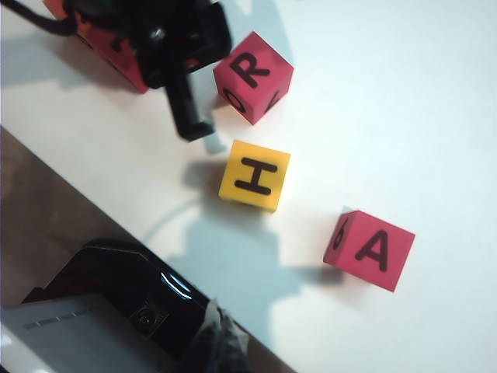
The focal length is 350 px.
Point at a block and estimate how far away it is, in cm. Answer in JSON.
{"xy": [368, 248], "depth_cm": 28.5}
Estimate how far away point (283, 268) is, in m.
0.33
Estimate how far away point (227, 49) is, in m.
0.19
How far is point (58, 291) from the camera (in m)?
0.99
